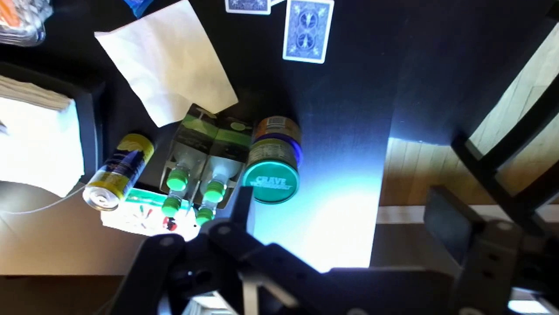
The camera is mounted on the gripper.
The extra depth of point [78, 280] over point [170, 178] is 85 cm.
The extra depth of point [25, 195] over the green lid @ [271, 181] is 24 cm.
The extra depth of point [89, 249] over point [116, 82] is 29 cm.
Measured in 3D, the distance from point [101, 253] to the green lid @ [271, 181] is 61 cm.
The depth of point [471, 70] is 76 cm.
